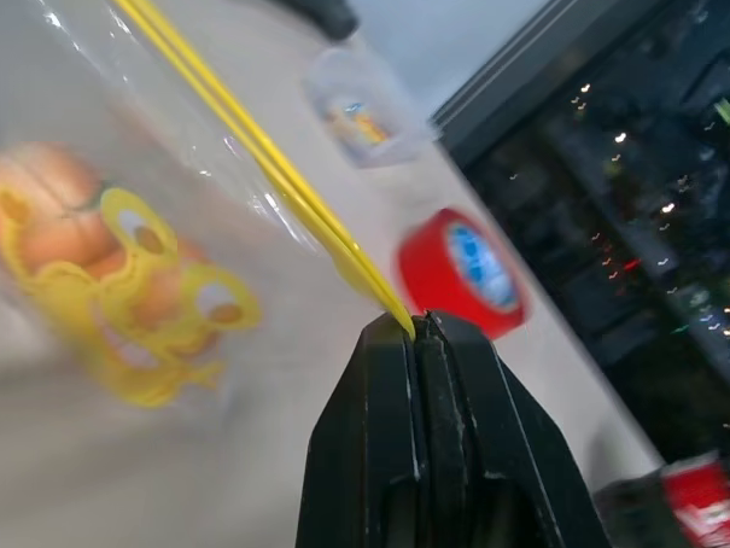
The z-distance from the camera to the snacks @ (53,222) is 0.162 m.
The spot at pixel (420,285) sits 0.348 m from the camera.
The straight-line distance between the spot at pixel (420,285) and the snacks @ (53,222) is 0.239 m.
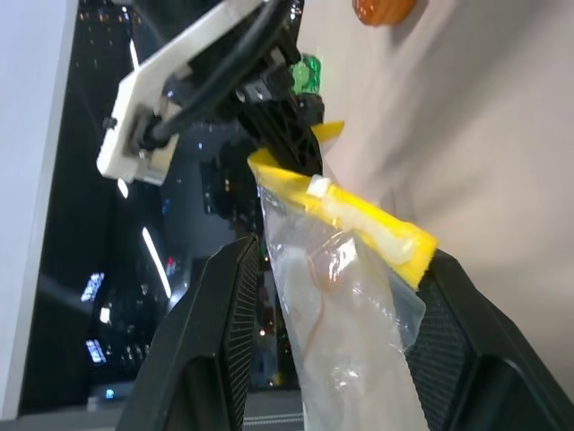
The z-distance from the camera to the spot at pixel (471,105) is 0.190 m.
The spot at pixel (219,260) sits 0.081 m from the camera.
The straight-line distance between the spot at pixel (422,192) and the spot at pixel (368,109) is 0.138 m.
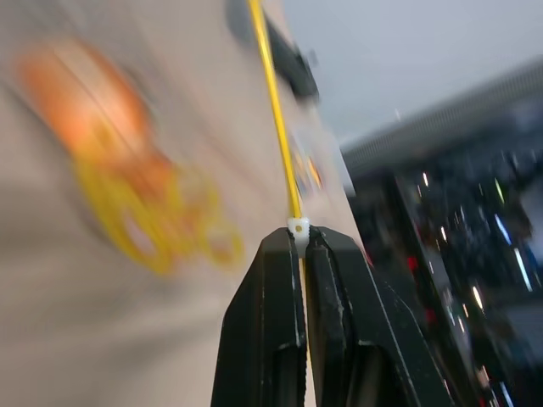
The z-distance from the camera to the spot at pixel (362,303) is 0.063 m.
The spot at pixel (280,264) sits 0.073 m from the camera.
The straight-line distance between the spot at pixel (313,247) and the spot at pixel (362,303) is 0.023 m.
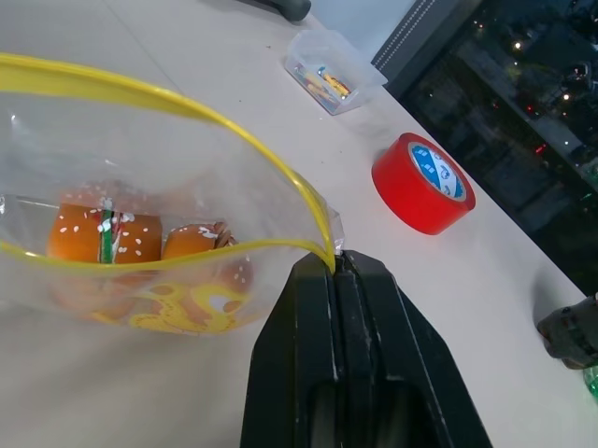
The z-distance from the camera to the spot at pixel (49,251) is 0.138 m.
The spot at pixel (569,357) sits 0.358 m from the camera.
The straight-line distance between the spot at pixel (187,78) and the spot at pixel (548,361) is 0.440 m.
